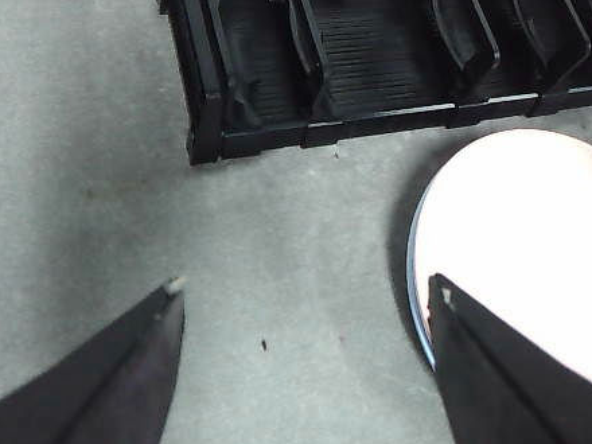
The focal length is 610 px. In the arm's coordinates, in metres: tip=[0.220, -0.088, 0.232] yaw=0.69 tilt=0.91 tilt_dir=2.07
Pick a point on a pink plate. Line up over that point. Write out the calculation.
Pink plate: pixel (534, 221)
Spot straight below the gripper: (208, 422)
Offset right in the image ≈ 0.198 m
Offset up in the image ≈ 0.122 m
Image right, in the arm's axes = (cos(yaw), sin(yaw)) = (cos(0.69), sin(0.69)) = (0.771, 0.637)
Image up, in the arm's axes = (-sin(yaw), cos(yaw)) = (-0.637, 0.771)
Move = offset right × image right + offset up × image up = 0.198 × (0.771, 0.637) + 0.122 × (-0.637, 0.771) = (0.075, 0.220) m
Goal = tip + move = (0.220, -0.088) + (0.075, 0.220) = (0.295, 0.132) m
Length of the move = √(0.075² + 0.220²) = 0.232 m
Lined up to begin with (within 0.02 m)? 0.232 ≥ 0.02, so no
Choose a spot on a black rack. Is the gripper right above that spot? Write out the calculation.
Black rack: pixel (292, 61)
Spot straight below the gripper: (208, 422)
Offset right in the image ≈ 0.034 m
Offset up in the image ≈ 0.209 m
Image right, in the arm's axes = (cos(yaw), sin(yaw)) = (cos(0.69), sin(0.69)) = (0.771, 0.637)
Image up, in the arm's axes = (-sin(yaw), cos(yaw)) = (-0.637, 0.771)
Move = offset right × image right + offset up × image up = 0.034 × (0.771, 0.637) + 0.209 × (-0.637, 0.771) = (-0.107, 0.183) m
Goal = tip + move = (0.220, -0.088) + (-0.107, 0.183) = (0.113, 0.095) m
Length of the move = √((-0.107)² + 0.183²) = 0.212 m
Lined up (within 0.02 m)? 0.212 ≥ 0.02, so no
